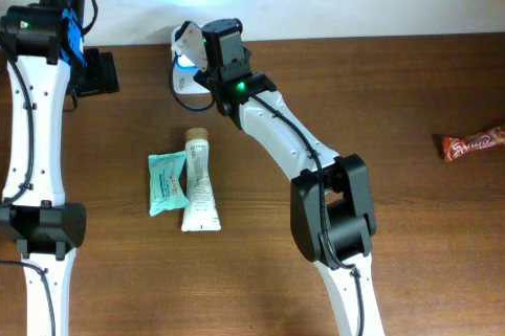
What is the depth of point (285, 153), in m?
0.628
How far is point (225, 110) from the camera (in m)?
0.734
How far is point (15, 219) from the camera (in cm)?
63.1
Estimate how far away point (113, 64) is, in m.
0.767
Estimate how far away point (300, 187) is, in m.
0.567
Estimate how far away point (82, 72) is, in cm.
70.2
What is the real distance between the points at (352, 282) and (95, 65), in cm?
49.1
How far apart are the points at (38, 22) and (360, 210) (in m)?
0.450
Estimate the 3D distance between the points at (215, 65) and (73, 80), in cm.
22.7
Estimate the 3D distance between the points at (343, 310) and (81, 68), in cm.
49.7
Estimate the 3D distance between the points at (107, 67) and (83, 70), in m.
0.071
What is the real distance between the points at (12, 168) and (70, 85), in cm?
19.1
